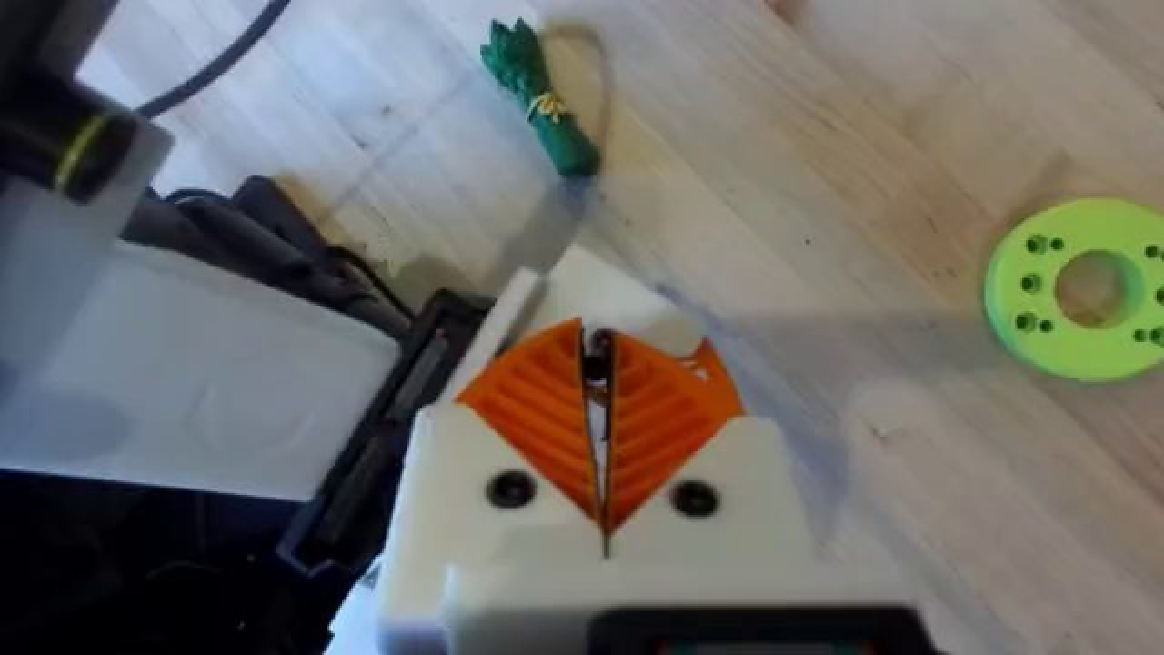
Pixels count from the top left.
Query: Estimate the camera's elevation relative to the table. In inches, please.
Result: 15.0 in
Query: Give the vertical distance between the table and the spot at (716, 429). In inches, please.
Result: 9.9 in
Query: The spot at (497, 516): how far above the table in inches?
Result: 11.1 in
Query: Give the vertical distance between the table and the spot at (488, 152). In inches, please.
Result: 0.0 in
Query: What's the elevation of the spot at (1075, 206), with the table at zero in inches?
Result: 0.7 in
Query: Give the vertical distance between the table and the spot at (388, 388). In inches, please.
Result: 7.8 in
